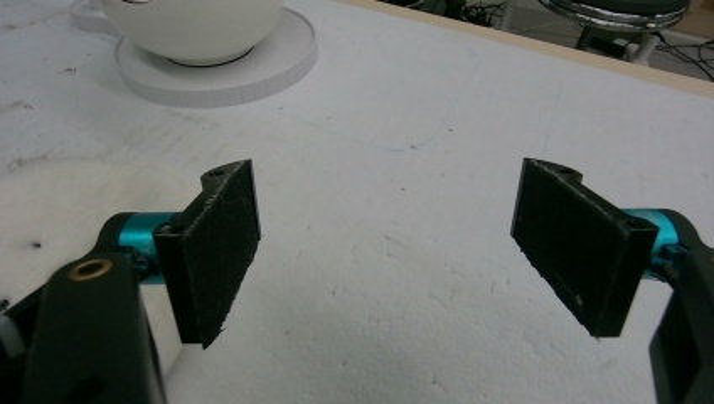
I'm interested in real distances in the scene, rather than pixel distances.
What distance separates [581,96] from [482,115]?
0.316 ft

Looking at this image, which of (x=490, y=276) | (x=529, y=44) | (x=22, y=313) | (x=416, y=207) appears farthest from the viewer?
(x=529, y=44)

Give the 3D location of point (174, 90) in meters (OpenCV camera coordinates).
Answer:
(-0.131, -0.082, 0.263)

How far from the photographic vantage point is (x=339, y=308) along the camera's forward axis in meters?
0.17

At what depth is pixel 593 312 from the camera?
0.08 m

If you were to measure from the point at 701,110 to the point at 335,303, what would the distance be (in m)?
0.33

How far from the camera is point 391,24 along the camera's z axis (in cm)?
38.7

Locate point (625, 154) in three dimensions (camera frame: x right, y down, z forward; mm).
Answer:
(188, -34, 252)

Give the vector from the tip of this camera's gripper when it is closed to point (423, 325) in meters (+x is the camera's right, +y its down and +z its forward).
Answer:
(0.023, 0.049, 0.058)

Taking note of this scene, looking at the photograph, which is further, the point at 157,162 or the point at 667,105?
the point at 667,105

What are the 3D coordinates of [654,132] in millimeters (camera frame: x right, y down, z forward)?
(222, -53, 269)

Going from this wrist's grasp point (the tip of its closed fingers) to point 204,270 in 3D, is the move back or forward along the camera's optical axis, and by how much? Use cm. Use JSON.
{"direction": "back", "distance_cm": 3.3}

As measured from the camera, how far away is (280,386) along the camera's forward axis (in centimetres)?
15.1

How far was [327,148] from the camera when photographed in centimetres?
25.2

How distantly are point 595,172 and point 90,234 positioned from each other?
30.6cm

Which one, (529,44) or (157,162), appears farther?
(529,44)

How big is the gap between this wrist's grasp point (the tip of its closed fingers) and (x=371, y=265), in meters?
0.08

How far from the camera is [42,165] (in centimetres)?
22.6

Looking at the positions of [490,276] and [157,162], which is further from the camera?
[157,162]

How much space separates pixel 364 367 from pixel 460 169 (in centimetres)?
14.2

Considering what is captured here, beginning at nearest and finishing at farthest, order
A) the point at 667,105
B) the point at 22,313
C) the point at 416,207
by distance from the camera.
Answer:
1. the point at 22,313
2. the point at 416,207
3. the point at 667,105

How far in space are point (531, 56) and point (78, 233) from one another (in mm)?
389

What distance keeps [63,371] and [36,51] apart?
396 mm

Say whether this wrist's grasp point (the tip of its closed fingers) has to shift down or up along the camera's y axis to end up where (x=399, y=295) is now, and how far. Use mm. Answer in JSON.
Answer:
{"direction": "down", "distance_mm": 37}

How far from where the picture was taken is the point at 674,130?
0.887ft

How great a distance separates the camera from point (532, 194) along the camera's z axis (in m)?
0.10

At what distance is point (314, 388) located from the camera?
151 millimetres
